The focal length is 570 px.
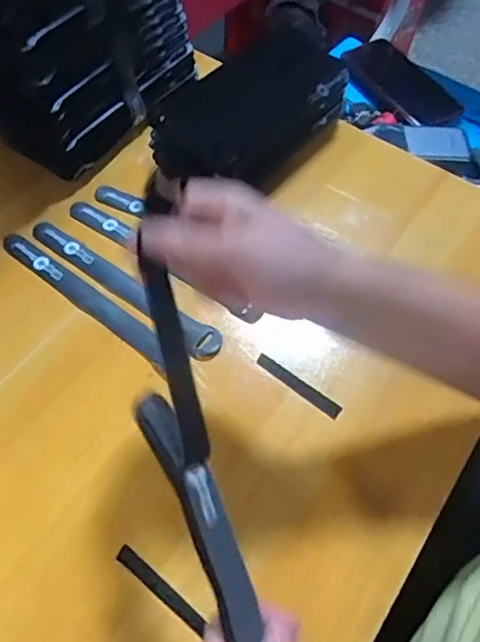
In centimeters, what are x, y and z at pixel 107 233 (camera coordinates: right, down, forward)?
(-11.9, -7.9, 50.3)

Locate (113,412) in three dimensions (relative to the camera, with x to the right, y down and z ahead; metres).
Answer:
(-0.090, 0.065, 0.410)

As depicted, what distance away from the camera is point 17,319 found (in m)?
0.46

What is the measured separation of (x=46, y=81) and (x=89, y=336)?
215 mm

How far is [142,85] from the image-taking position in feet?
1.84

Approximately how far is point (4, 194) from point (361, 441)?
0.39 meters

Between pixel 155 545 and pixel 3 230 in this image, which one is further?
pixel 3 230

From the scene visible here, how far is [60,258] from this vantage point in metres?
0.49

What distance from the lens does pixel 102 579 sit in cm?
36.2

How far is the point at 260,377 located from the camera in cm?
43.7

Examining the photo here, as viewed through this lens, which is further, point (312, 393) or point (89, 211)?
point (89, 211)

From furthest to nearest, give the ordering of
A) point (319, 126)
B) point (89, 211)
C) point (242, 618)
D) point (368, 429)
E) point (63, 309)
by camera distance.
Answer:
point (319, 126), point (89, 211), point (63, 309), point (368, 429), point (242, 618)

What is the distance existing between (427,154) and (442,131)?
4.5 centimetres

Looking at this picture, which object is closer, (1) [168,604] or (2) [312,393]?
(1) [168,604]

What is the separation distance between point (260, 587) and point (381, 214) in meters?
0.33

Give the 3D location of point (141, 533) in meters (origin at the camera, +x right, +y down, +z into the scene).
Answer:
(-0.064, 0.135, 0.377)

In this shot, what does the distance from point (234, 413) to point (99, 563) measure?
5.05 inches

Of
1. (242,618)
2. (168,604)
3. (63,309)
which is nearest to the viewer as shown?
(242,618)

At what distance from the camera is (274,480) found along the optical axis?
39.7 cm

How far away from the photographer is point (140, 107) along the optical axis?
55.7 cm

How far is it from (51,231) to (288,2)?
107.8 cm

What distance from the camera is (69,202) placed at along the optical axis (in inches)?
20.49

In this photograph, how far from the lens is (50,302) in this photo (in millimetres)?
467
